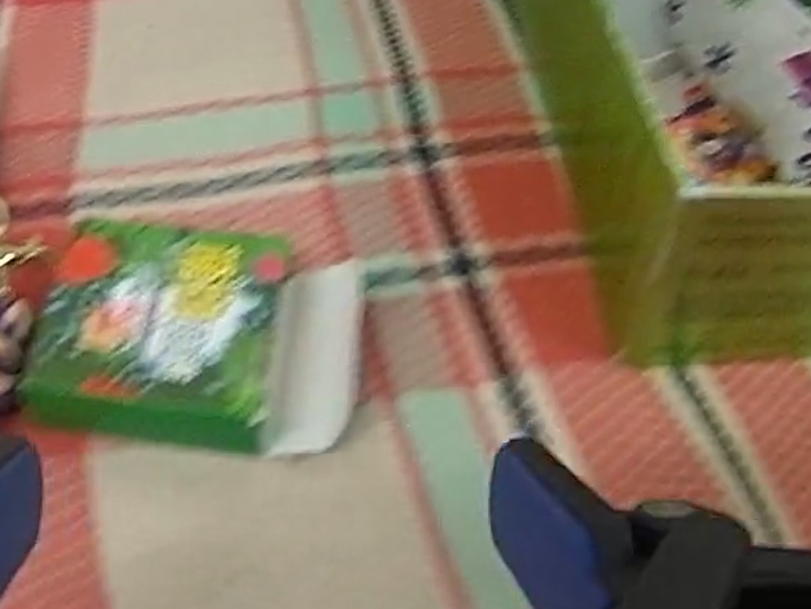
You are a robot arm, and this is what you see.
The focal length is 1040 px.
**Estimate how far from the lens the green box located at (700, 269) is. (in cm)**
The z-distance from the camera to the green box located at (700, 269) is 23.3 centimeters.

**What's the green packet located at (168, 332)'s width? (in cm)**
The width of the green packet located at (168, 332) is 7.9 centimeters.

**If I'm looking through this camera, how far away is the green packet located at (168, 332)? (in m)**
Seen from the camera, the green packet located at (168, 332) lies at a depth of 0.252 meters.

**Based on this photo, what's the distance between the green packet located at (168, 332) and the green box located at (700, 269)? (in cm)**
The green packet located at (168, 332) and the green box located at (700, 269) sit about 13.1 centimeters from each other.

